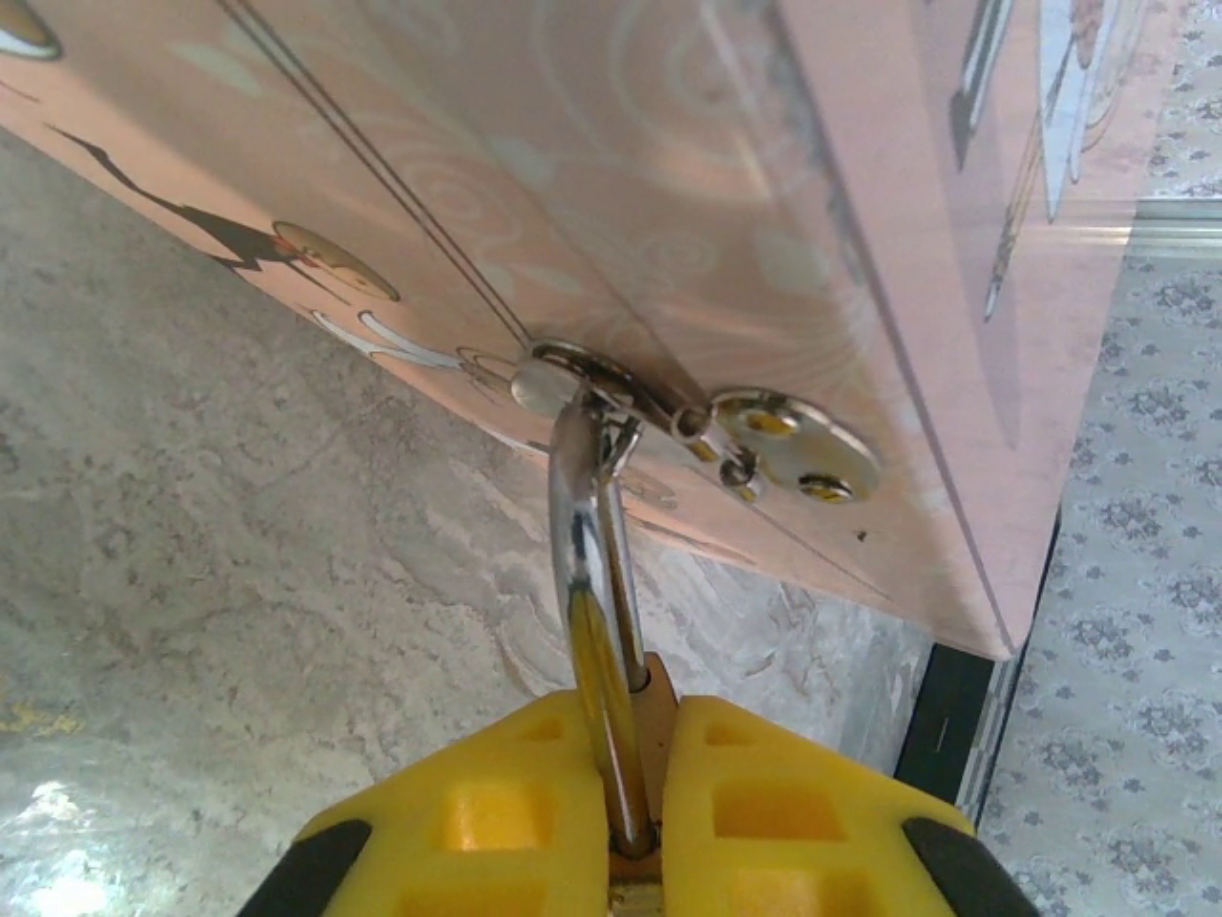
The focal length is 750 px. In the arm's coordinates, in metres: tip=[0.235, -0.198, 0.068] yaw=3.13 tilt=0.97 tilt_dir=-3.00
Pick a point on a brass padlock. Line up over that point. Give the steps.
Brass padlock: at (655, 717)
Where the gripper would land: (355, 613)
Offset right in the image ≈ -0.005 m (as if seen from straight overhead; perspective puts the point's pixel right of the landing spot)
Offset up in the image ≈ 0.010 m (as if seen from straight overhead; perspective puts the point's pixel below the landing spot)
Image right, in the arm's axes = (cos(yaw), sin(yaw)) = (cos(3.13), sin(3.13)) = (-1.000, 0.012)
Image up, in the arm's axes = (-sin(yaw), cos(yaw)) = (-0.012, -1.000)
Move = offset right × image right + offset up × image up = -0.005 × (-1.000, 0.012) + 0.010 × (-0.012, -1.000) = (0.005, -0.010) m
Goal = tip + move = (0.235, -0.198) + (0.005, -0.010) = (0.240, -0.208) m
Distance to move = √(0.005² + (-0.010)²) = 0.011 m
Already lined up (within 0.02 m)? 0.011 < 0.02, so yes
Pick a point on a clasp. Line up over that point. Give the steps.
Clasp: at (793, 444)
Where the gripper would land: (355, 613)
Offset right in the image ≈ 0.000 m
Offset up in the image ≈ 0.042 m
Image right, in the arm's axes = (cos(yaw), sin(yaw)) = (cos(3.13), sin(3.13)) = (-1.000, 0.012)
Image up, in the arm's axes = (-sin(yaw), cos(yaw)) = (-0.012, -1.000)
Move = offset right × image right + offset up × image up = 0.000 × (-1.000, 0.012) + 0.042 × (-0.012, -1.000) = (-0.001, -0.042) m
Goal = tip + move = (0.235, -0.198) + (-0.001, -0.042) = (0.234, -0.240) m
Distance to move = √((-0.001)² + (-0.042)²) = 0.042 m
Already lined up (within 0.02 m)? 0.042 ≥ 0.02, so no
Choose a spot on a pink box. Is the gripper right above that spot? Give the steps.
Pink box: at (764, 191)
Where the gripper would land: (355, 613)
Offset right in the image ≈ -0.025 m (as if seen from straight overhead; perspective puts the point's pixel right of the landing spot)
Offset up in the image ≈ 0.064 m
Image right, in the arm's axes = (cos(yaw), sin(yaw)) = (cos(3.13), sin(3.13)) = (-1.000, 0.012)
Image up, in the arm's axes = (-sin(yaw), cos(yaw)) = (-0.012, -1.000)
Move = offset right × image right + offset up × image up = -0.025 × (-1.000, 0.012) + 0.064 × (-0.012, -1.000) = (0.024, -0.064) m
Goal = tip + move = (0.235, -0.198) + (0.024, -0.064) = (0.259, -0.262) m
Distance to move = √(0.024² + (-0.064)²) = 0.068 m
Lined up (within 0.02 m)? 0.068 ≥ 0.02, so no
